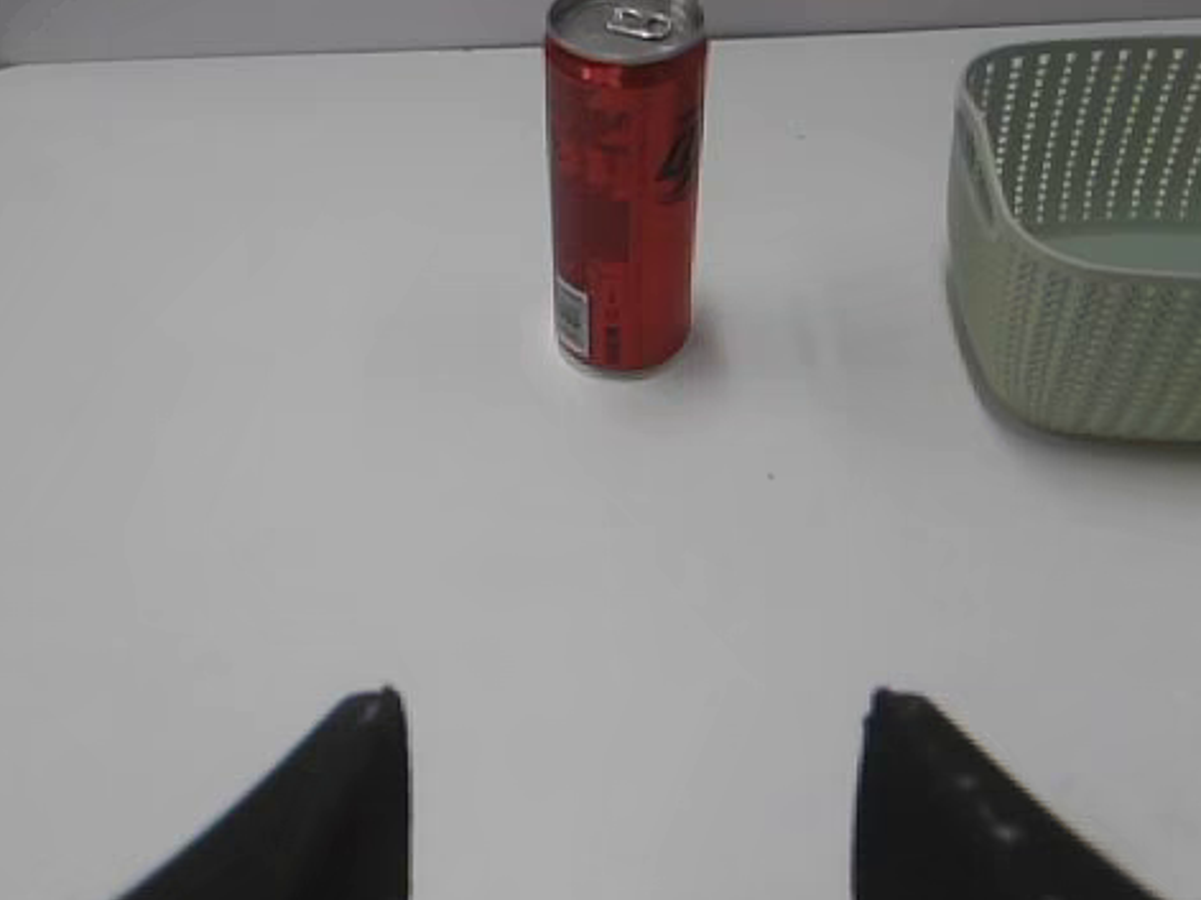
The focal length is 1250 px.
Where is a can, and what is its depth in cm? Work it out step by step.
Pixel: (623, 177)
Edge pixels: (552, 175), (697, 175)
Apparent span = 697 − 552 = 145 px
Real span ≈ 5.1 cm
Depth = focal length × real span ÷ apparent span = 1250 × 5.1 ÷ 145 = 44.0 cm
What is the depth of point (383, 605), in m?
0.423
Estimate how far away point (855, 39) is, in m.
0.698
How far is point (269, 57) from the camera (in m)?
0.679
